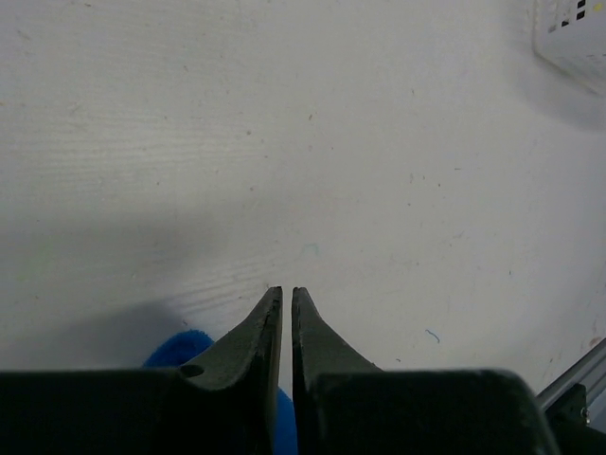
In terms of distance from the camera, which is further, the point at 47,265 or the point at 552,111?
the point at 552,111

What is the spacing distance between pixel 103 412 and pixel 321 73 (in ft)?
0.754

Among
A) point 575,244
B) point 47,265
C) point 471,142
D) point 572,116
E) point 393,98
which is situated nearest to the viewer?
point 47,265

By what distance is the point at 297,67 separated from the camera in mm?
219

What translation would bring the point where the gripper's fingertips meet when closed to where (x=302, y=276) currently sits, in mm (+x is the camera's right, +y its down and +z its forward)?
(4, 4, 81)

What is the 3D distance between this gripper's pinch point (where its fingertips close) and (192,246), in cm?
6.7

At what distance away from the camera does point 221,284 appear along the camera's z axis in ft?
0.652

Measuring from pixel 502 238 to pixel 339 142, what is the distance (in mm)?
227

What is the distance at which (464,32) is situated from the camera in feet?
1.029

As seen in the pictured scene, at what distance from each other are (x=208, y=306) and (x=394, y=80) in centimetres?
20.2

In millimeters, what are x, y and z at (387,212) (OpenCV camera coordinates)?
(58, -13, 271)

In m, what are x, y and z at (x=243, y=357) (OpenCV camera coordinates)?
(-0.014, 0.027, 0.079)

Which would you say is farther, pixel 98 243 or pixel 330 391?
pixel 98 243

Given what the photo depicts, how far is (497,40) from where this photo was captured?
1.130ft

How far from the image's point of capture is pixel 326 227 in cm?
23.8

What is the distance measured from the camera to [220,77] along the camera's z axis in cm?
19.2

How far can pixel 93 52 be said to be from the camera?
158mm

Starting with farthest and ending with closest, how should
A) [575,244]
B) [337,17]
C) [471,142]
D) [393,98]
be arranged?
[575,244], [471,142], [393,98], [337,17]

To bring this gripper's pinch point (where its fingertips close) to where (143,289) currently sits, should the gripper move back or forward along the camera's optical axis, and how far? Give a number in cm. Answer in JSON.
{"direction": "forward", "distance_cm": 2.8}

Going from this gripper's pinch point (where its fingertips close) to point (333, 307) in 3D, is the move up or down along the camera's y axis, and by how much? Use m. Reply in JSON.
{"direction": "down", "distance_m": 0.027}

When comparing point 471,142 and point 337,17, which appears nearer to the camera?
point 337,17

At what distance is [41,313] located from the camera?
153 millimetres

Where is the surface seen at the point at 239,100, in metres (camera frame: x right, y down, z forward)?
(-0.038, -0.070, 0.199)

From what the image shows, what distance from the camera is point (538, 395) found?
1.445 feet

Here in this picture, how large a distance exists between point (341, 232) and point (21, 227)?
169 mm

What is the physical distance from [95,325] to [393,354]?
0.207 m

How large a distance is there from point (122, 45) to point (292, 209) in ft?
0.385
